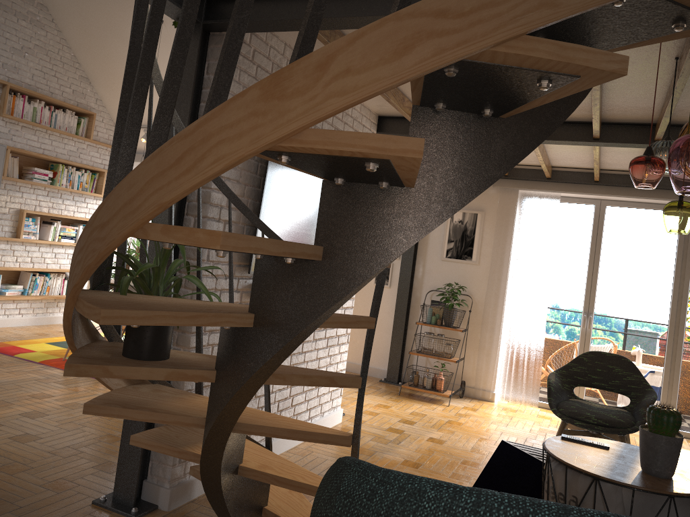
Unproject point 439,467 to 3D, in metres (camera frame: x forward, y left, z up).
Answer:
(3.99, -0.63, -1.57)

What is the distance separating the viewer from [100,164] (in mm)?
7950

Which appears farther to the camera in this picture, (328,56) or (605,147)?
(605,147)

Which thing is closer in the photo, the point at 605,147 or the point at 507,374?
the point at 605,147

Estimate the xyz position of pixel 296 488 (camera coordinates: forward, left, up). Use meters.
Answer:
(2.32, 0.19, -0.99)

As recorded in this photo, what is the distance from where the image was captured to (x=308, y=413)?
4247 mm

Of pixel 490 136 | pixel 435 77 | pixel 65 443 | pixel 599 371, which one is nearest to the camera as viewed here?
pixel 435 77

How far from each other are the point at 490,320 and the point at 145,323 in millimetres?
5203

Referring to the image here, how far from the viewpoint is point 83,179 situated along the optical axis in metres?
7.75

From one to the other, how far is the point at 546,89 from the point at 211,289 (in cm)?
213

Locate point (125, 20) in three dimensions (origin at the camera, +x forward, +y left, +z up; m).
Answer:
(6.70, 2.46, 2.39)

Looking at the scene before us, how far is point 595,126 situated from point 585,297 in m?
2.80

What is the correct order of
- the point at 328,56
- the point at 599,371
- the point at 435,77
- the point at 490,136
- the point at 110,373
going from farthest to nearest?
the point at 599,371 → the point at 110,373 → the point at 490,136 → the point at 435,77 → the point at 328,56

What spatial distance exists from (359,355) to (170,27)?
4234mm

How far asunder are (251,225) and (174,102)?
1.81 m

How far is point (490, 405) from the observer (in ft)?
20.0

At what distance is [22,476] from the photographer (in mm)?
3028

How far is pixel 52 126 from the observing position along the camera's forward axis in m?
7.26

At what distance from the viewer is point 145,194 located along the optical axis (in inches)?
53.7

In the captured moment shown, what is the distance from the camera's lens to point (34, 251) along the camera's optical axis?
7.17 metres

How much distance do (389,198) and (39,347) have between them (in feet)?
18.2

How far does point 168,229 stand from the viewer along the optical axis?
134 cm

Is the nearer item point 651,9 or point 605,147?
point 651,9
